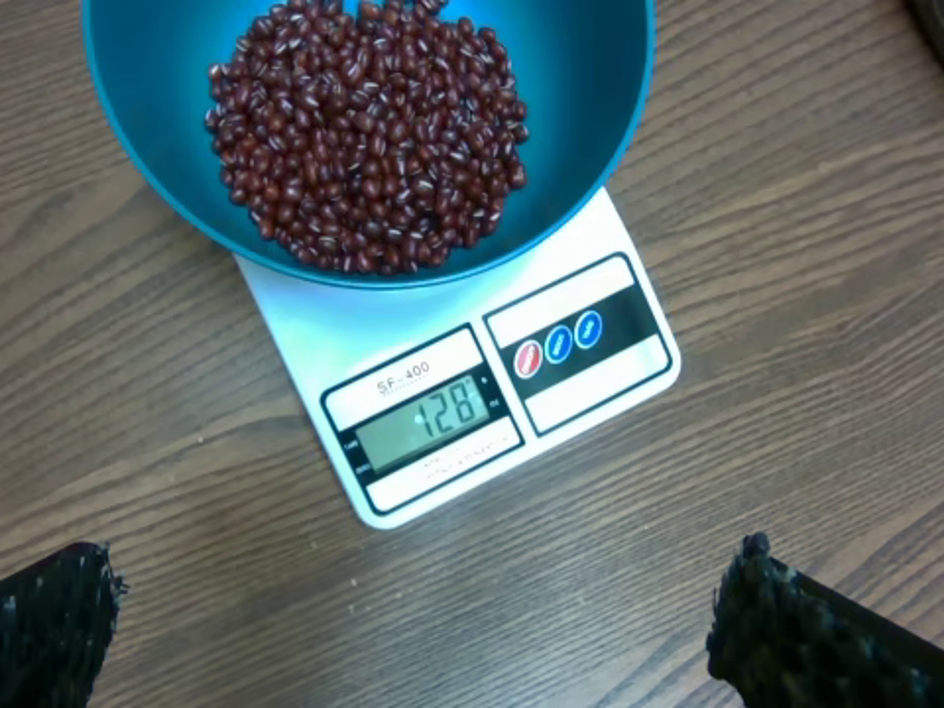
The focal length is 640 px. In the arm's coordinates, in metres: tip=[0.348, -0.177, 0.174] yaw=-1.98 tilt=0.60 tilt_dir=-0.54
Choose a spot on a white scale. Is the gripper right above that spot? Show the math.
White scale: at (453, 374)
Going straight down, the gripper lands at: (388, 495)
Offset right in the image: about 0.026 m
Offset up in the image: about 0.048 m
Image right, in the arm's axes = (cos(yaw), sin(yaw)) = (cos(-1.98), sin(-1.98)) = (-0.398, -0.917)
Image up, in the arm's axes = (-sin(yaw), cos(yaw)) = (0.917, -0.398)
Move = offset right * image right + offset up * image up = 0.026 * (-0.398, -0.917) + 0.048 * (0.917, -0.398) = (0.034, -0.043) m
Goal = tip + move = (0.348, -0.177) + (0.034, -0.043) = (0.382, -0.220) m
Length of the move = sqrt(0.034^2 + (-0.043)^2) = 0.055 m
Lined up (within 0.02 m)? 0.055 >= 0.02, so no
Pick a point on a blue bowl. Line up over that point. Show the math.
Blue bowl: at (579, 42)
Going straight down, the gripper lands at: (388, 495)
Offset right in the image: about 0.064 m
Offset up in the image: about 0.163 m
Image right, in the arm's axes = (cos(yaw), sin(yaw)) = (cos(-1.98), sin(-1.98)) = (-0.398, -0.917)
Image up, in the arm's axes = (-sin(yaw), cos(yaw)) = (0.917, -0.398)
Move = offset right * image right + offset up * image up = 0.064 * (-0.398, -0.917) + 0.163 * (0.917, -0.398) = (0.124, -0.124) m
Goal = tip + move = (0.348, -0.177) + (0.124, -0.124) = (0.472, -0.301) m
Length of the move = sqrt(0.124^2 + (-0.124)^2) = 0.175 m
Lined up to begin with (within 0.02 m)? 0.175 >= 0.02, so no
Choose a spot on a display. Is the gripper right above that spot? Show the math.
Display: at (435, 415)
Going straight down, the gripper lands at: (388, 495)
Offset right in the image: about 0.019 m
Offset up in the image: about 0.032 m
Image right, in the arm's axes = (cos(yaw), sin(yaw)) = (cos(-1.98), sin(-1.98)) = (-0.398, -0.917)
Image up, in the arm's axes = (-sin(yaw), cos(yaw)) = (0.917, -0.398)
Move = offset right * image right + offset up * image up = 0.019 * (-0.398, -0.917) + 0.032 * (0.917, -0.398) = (0.022, -0.030) m
Goal = tip + move = (0.348, -0.177) + (0.022, -0.030) = (0.370, -0.207) m
Length of the move = sqrt(0.022^2 + (-0.030)^2) = 0.037 m
Lined up (within 0.02 m)? 0.037 >= 0.02, so no
